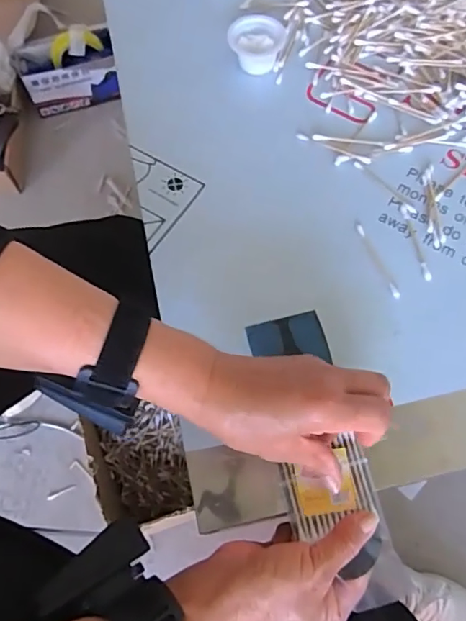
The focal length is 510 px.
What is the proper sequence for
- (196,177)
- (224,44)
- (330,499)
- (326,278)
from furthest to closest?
(224,44)
(196,177)
(326,278)
(330,499)

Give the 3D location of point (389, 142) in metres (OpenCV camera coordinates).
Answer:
(0.145, -0.154, 0.471)

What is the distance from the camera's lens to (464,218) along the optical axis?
0.441 meters

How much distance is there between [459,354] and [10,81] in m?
0.990

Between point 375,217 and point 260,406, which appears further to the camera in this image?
point 375,217

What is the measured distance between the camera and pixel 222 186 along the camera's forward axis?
1.529 ft

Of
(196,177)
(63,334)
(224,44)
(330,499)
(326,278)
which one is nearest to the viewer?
(63,334)

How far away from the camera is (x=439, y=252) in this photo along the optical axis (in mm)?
430

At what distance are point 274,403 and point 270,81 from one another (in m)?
0.351

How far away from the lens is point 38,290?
28.6 centimetres

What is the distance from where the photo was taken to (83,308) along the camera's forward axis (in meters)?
0.298

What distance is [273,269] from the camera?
1.397 feet

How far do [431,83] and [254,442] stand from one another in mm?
388

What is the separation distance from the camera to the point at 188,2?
1.851 feet

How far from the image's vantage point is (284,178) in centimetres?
46.6

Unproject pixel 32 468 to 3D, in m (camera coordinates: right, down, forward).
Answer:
(-0.315, 0.251, 0.813)

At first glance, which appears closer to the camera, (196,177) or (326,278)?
(326,278)

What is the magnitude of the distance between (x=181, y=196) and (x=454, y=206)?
0.791 ft

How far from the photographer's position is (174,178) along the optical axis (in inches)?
18.53

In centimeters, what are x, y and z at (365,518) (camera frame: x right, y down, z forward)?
(9.0, 14.1, 33.3)

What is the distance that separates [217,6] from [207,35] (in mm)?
43

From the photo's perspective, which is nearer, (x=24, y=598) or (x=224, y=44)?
(x=24, y=598)

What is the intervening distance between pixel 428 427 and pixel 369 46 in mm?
375
